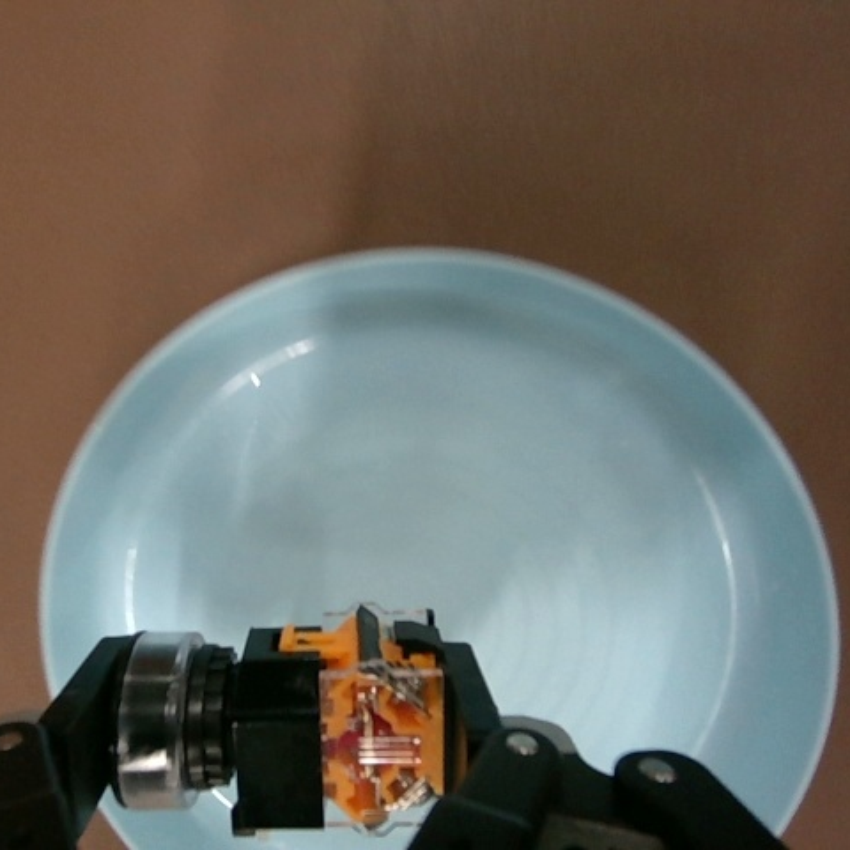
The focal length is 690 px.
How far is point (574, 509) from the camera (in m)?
0.166
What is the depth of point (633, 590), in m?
0.167
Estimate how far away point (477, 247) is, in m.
0.166
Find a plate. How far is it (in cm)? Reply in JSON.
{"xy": [466, 434], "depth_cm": 16.7}
